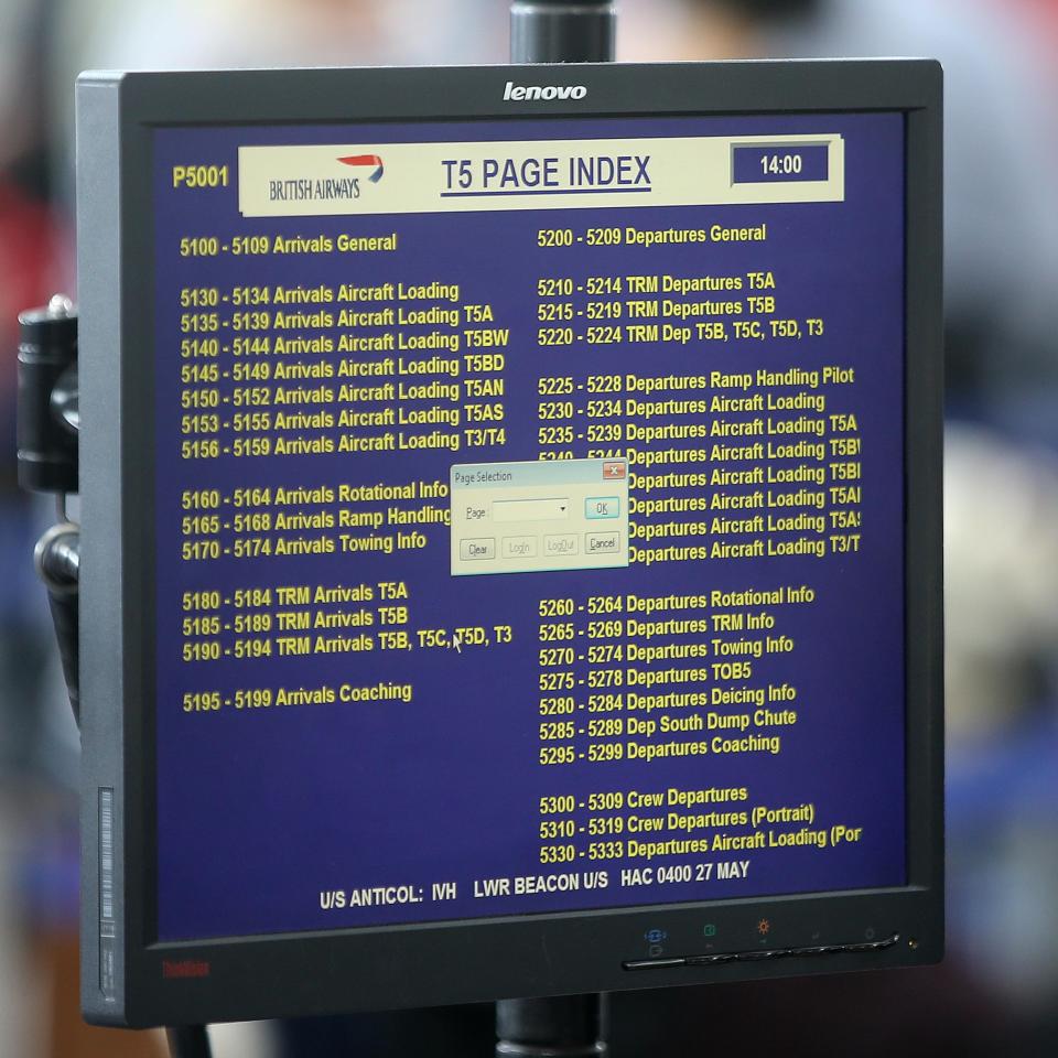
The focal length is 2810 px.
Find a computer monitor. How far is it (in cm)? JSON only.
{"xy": [507, 530], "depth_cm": 103.4}
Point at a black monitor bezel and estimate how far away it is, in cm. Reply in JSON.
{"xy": [131, 557], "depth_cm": 100.8}
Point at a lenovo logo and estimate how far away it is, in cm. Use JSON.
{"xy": [543, 92], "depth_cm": 103.0}
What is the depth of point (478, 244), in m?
1.03
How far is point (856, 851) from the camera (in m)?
1.08
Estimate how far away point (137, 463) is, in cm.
100.6
